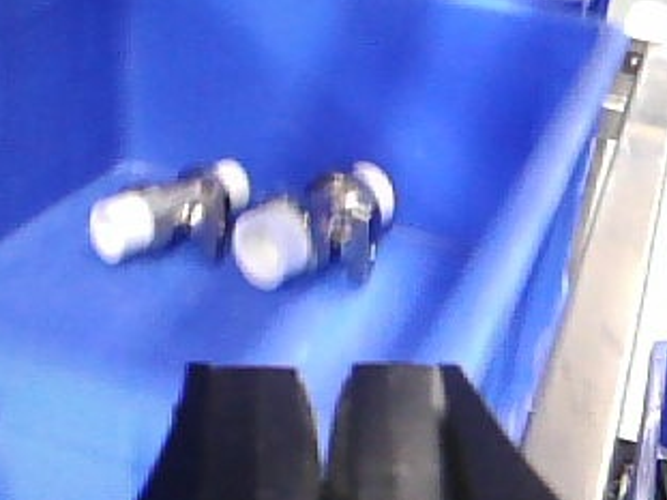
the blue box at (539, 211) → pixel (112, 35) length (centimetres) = 38.5
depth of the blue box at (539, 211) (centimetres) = 36.8
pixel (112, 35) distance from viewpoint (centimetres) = 66.5
